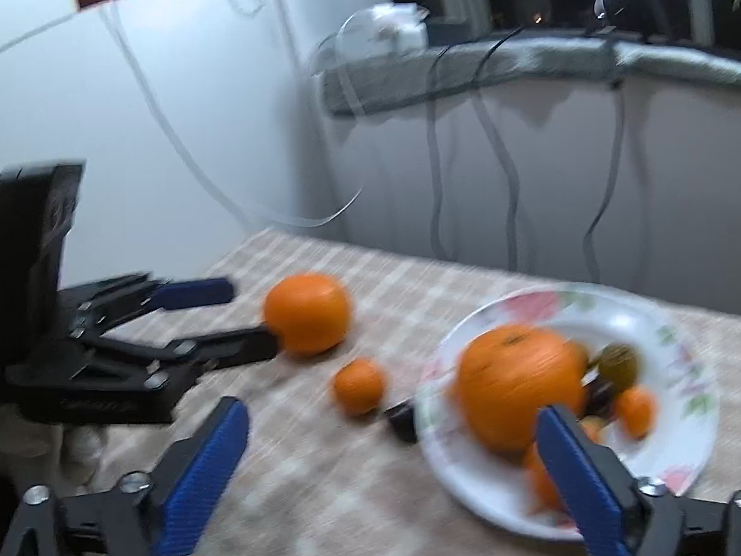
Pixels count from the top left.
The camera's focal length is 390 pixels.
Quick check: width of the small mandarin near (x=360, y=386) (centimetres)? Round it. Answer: I'd estimate 4 cm.
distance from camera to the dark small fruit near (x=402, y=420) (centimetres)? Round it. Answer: I'd say 23 cm.
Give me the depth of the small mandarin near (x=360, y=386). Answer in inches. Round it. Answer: That's 9 in.
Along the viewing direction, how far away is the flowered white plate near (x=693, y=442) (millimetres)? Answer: Looks like 146 mm.
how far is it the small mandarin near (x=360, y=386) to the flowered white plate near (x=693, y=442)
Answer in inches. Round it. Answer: My estimate is 8 in.
